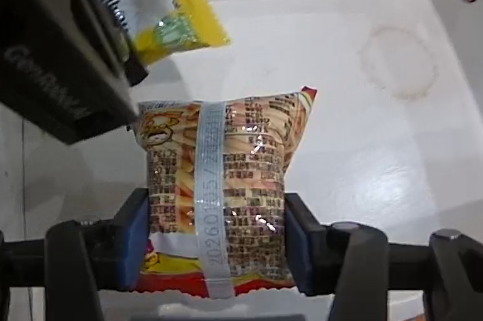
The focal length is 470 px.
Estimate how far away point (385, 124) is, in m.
0.275
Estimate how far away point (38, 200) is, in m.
0.227
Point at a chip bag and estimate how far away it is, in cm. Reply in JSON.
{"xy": [219, 160], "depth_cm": 13.7}
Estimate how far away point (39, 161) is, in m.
0.236
